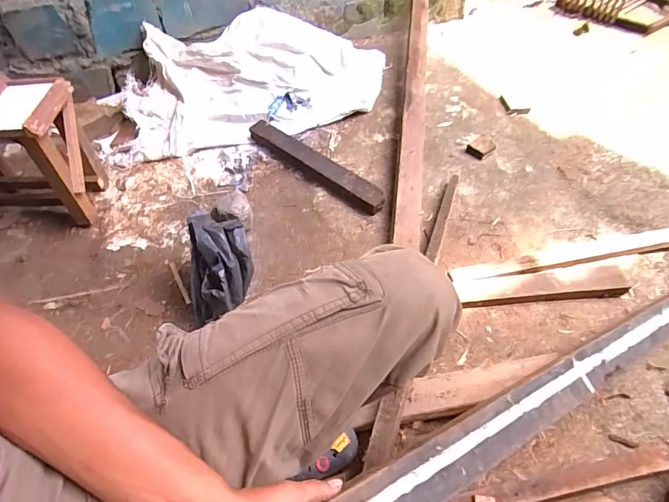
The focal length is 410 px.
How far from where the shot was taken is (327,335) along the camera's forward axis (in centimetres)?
37.1

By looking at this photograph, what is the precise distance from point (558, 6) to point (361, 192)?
1361 millimetres

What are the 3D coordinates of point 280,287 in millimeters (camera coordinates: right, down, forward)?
(-55, 37, 416)

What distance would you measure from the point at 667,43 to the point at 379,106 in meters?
1.056

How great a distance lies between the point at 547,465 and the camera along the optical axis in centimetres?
69.2

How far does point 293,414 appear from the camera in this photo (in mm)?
377

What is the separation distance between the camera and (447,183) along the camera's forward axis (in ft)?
3.546

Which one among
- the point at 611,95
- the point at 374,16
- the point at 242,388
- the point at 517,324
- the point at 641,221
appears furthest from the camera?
the point at 374,16

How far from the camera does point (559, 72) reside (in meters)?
1.566

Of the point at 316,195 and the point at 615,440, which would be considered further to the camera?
the point at 316,195

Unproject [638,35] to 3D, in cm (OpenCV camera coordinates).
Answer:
(107.2, -76.7, 159.9)

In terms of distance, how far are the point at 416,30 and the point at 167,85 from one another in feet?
2.737

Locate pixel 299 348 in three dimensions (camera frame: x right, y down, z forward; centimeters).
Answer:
(-3.2, 8.6, 36.7)

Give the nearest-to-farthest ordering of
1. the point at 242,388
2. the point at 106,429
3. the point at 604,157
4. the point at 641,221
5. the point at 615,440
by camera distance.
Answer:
the point at 106,429
the point at 242,388
the point at 615,440
the point at 641,221
the point at 604,157

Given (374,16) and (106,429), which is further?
(374,16)

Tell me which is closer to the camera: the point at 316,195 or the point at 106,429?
the point at 106,429

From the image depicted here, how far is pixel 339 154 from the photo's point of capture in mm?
1199

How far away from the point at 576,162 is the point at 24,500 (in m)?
1.298

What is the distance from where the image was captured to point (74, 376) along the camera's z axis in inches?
12.15

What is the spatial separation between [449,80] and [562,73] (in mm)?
441

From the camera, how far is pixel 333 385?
37.3cm

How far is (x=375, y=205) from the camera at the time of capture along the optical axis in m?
1.021

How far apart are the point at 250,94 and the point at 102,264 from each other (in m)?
0.680
